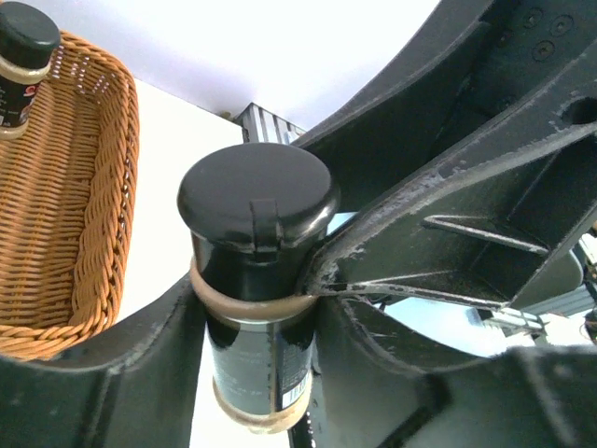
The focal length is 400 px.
Looking at this photo, what's the depth of the surface at (335,297)?
About 4.2 inches
I want to know how far the surface at (335,297) is from the surface at (469,56).
About 3.8 inches
Next, the distance between the surface at (166,353) and the surface at (520,263).
About 4.5 inches
By how much does the camera's distance to the surface at (20,56) exceed its distance to the surface at (520,263)?
About 4.9 inches
which is nearer, the surface at (469,56) or the surface at (595,286)
The surface at (469,56)
What's the distance from my viewpoint to the surface at (166,353)?
About 2.9 inches
Could you estimate how far the surface at (569,167) is from the camera?
About 4.9 inches
